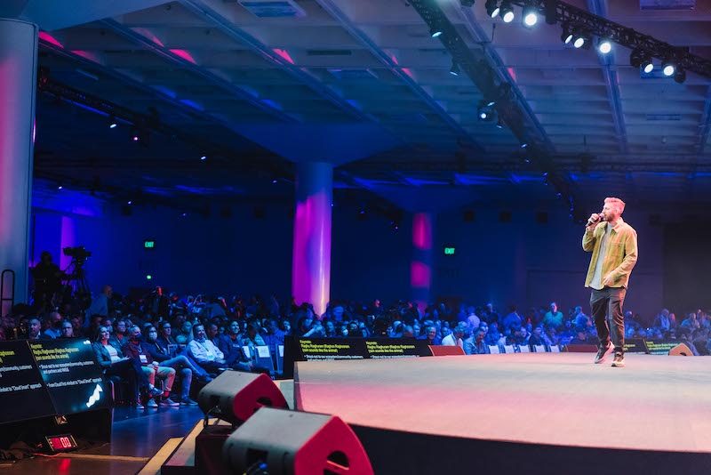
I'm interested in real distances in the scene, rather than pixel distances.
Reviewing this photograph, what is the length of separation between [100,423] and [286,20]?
7.26 metres

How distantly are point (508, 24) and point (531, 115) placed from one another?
6.58 metres

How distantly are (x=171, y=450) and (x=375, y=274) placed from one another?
3275 centimetres

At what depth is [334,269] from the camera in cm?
3984

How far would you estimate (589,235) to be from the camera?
28.8 ft

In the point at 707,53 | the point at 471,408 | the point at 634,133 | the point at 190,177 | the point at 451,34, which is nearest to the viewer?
the point at 471,408

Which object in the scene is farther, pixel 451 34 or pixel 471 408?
pixel 451 34

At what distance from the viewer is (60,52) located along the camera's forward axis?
16.8 m

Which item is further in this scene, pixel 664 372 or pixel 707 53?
pixel 707 53

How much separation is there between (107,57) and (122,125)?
5.53 meters

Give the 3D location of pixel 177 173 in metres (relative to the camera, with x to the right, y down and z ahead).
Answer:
(-6.34, -2.26, 32.06)

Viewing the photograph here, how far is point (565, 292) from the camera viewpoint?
3634 cm

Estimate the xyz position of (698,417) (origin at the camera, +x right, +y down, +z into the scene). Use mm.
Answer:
(1654, 869, 4352)

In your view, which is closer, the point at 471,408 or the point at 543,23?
the point at 471,408

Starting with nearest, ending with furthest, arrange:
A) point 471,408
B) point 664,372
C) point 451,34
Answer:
point 471,408
point 664,372
point 451,34

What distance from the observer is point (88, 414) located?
10.2m

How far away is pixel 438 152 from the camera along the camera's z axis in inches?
1073

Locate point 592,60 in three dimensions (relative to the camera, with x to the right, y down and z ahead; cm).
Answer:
(417, -310, 1586)

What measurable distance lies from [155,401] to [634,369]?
889cm

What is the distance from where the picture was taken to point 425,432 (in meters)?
3.53

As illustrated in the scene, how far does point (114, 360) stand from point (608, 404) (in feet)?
35.1

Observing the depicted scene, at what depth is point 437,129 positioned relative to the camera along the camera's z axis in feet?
77.7

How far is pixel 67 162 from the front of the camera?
96.8ft
